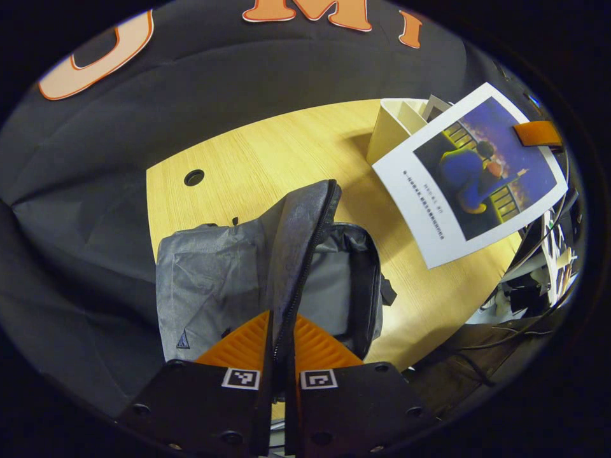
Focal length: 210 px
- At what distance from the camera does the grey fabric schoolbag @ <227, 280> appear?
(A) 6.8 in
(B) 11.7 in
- (B)
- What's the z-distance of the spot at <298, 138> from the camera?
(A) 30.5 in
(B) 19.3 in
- (B)
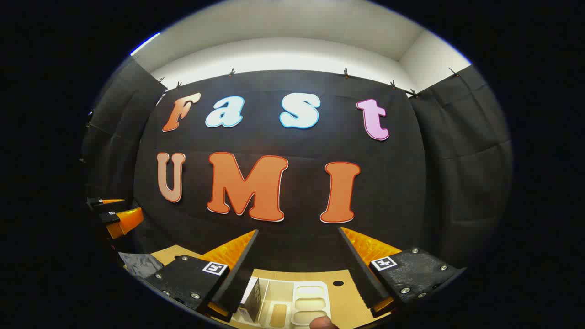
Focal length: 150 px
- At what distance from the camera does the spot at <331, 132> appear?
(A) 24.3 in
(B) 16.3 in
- (A)
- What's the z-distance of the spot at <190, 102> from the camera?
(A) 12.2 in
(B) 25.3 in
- (B)
